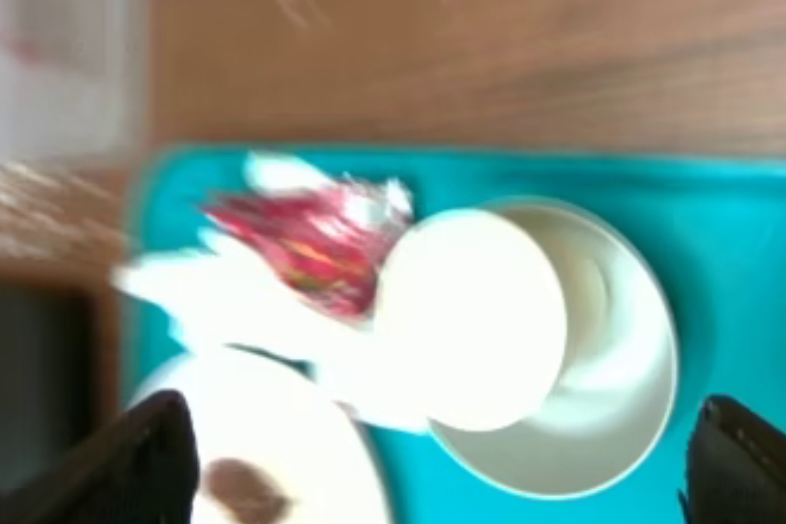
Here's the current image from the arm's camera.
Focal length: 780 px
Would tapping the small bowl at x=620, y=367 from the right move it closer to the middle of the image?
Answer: yes
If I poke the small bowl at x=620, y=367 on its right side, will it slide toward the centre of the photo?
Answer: yes
